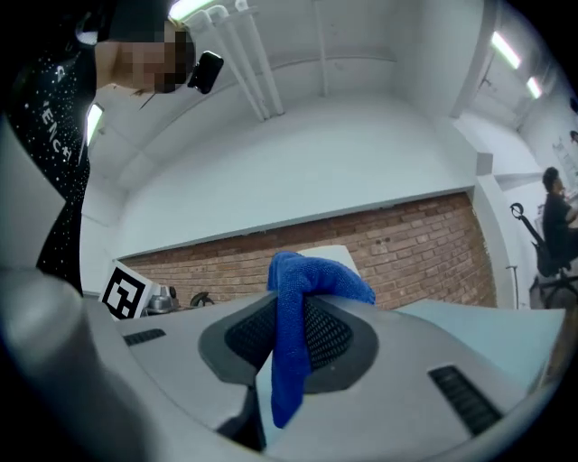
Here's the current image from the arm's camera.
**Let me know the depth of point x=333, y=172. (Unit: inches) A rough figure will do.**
37 inches

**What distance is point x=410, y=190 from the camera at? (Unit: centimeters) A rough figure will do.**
77 centimeters

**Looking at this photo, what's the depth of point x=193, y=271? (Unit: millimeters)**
1094 millimeters

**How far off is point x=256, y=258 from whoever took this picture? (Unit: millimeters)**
998 millimeters

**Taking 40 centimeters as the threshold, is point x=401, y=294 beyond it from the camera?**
yes

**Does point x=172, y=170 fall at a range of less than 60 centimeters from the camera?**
no

